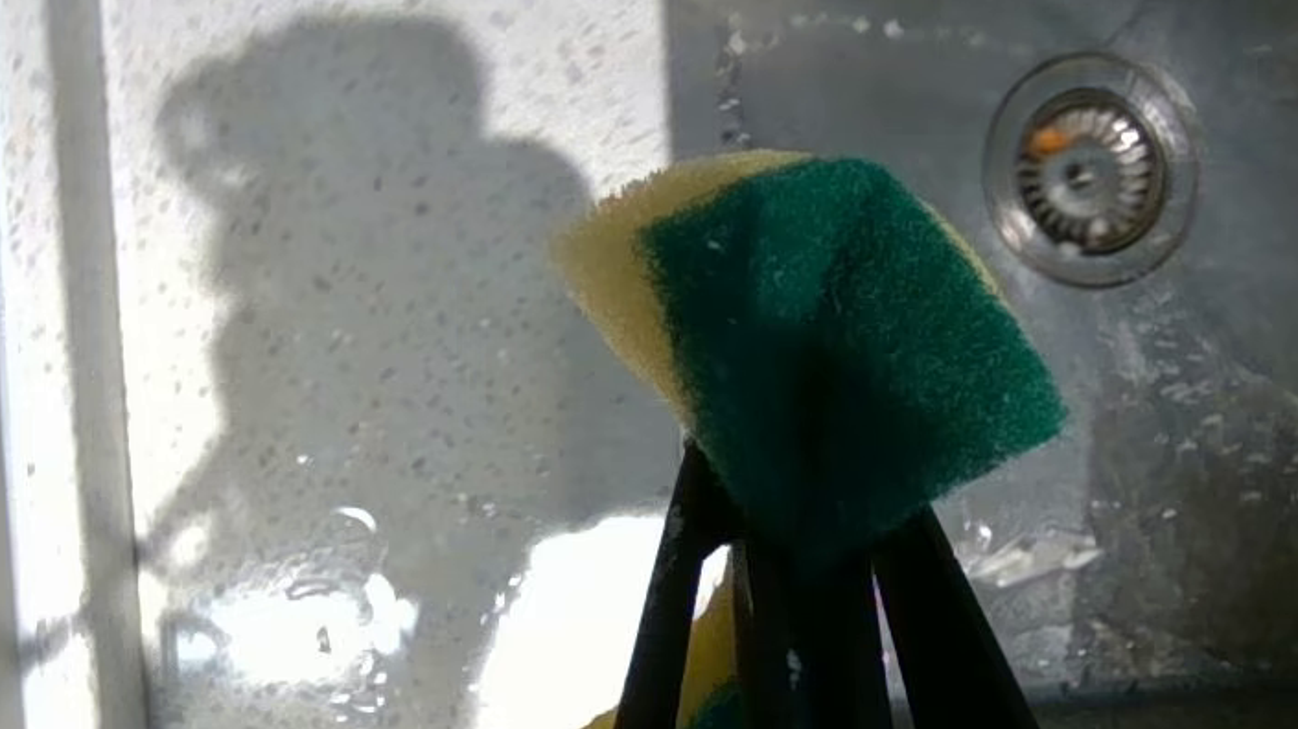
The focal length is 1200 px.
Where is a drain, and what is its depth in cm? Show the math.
Position in the image: (1089, 142)
Endpoints: (1089, 56), (1089, 286)
Span in pixels = 286 - 56 = 230 px
Physical span ~ 11.4 cm
Distance from the camera = focal length * physical span / span in pixels = 1200 * 11.4 / 230 = 59.5 cm
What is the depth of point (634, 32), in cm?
34.0
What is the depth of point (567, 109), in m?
0.336
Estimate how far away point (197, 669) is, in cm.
32.4
